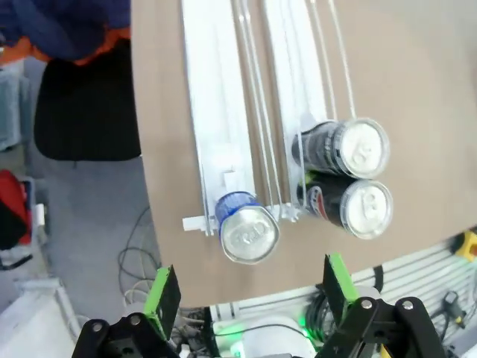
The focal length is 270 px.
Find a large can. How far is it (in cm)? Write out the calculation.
Position in the image: (249, 233)
Endpoints: (219, 233), (275, 220)
Size in the image = sqrt((275 - 219)**2 + (233 - 220)**2) = 57 px
Real size ~ 4.8 cm
Depth = focal length * real size / size in the image = 270 * 4.8 / 57 = 22.7 cm
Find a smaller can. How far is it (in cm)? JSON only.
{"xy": [356, 205], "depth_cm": 23.2}
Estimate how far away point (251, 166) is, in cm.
35.9
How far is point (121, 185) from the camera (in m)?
1.205
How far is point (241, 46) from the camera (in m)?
0.342
